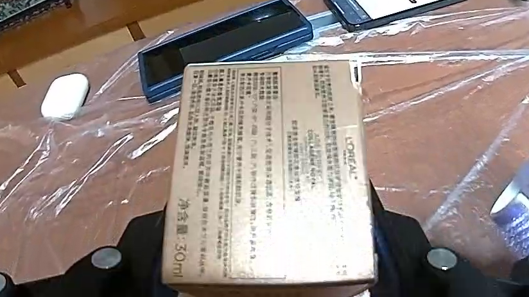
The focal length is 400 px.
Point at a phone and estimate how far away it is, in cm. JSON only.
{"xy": [370, 3], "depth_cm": 37.0}
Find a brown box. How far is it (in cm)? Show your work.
Position in the image: (269, 206)
Edge pixels: (172, 185), (367, 180)
Apparent span = √((367 − 172)² + (185 − 180)²) = 195 px
Real span ≈ 4.3 cm
Distance = focal length × real span / apparent span = 400 × 4.3 / 195 = 8.8 cm
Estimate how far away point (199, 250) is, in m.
0.076
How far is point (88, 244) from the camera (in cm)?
24.6
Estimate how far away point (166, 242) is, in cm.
7.7
